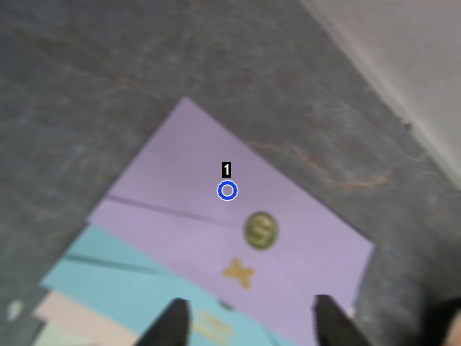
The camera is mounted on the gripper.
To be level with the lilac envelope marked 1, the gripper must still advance 10.1 cm.
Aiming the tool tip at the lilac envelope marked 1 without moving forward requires 2.0 cm to the left and 0.3 cm up.
